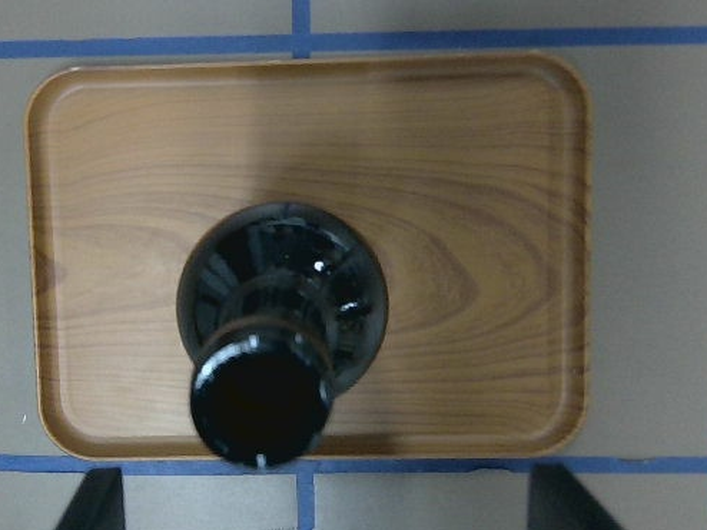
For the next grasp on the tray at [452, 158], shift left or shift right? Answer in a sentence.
For alignment with the tray, the direction of travel is right.
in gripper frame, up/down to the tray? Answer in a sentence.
The tool-frame vertical offset from the gripper line to the tray comes out to 8.2 cm up.
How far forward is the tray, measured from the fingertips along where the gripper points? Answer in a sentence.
The approach-axis offset between the TCP and the tray is 22.0 cm.
